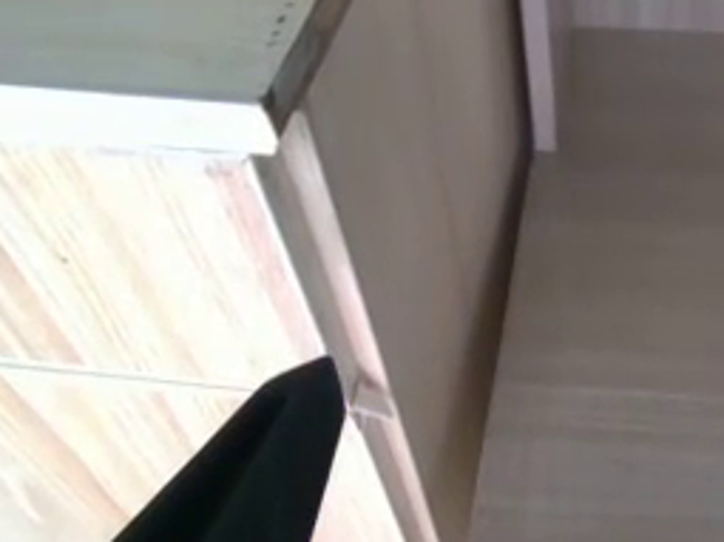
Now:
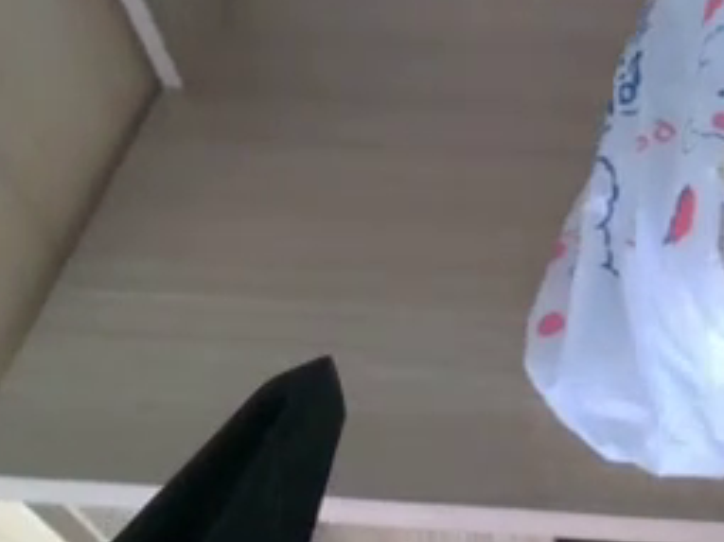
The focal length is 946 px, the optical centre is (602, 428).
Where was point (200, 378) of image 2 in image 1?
[692, 488]
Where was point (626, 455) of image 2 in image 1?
out of view
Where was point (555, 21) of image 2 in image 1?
out of view
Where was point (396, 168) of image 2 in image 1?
out of view
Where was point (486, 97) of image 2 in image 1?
out of view
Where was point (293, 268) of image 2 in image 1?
out of view
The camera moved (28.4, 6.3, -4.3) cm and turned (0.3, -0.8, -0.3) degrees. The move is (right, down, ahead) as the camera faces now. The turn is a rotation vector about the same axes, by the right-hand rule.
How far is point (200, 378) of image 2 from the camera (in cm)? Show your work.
Same point in image 1: (692, 488)
Lens distortion: small
Without the rotation = (692, 488) rotated by (-0.3, 0.8, 0.3) degrees = (705, 494)
Shift in x = 705 - 200 = 505 px
Pixels from centre = 705 - 602 = 103 px
Depth = (focal length · move right - pixels from centre · move ahead) / shift = (946 · 28.4 - 103 · (-4.3)) / 505 = (26866.4 - (-442.9)) / 505 = 27309.3 / 505 = 54.1 cm
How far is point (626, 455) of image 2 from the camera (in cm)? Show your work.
Same point in image 1: out of view, so can't triangulate
Depth by eye ≈ 47.2 cm
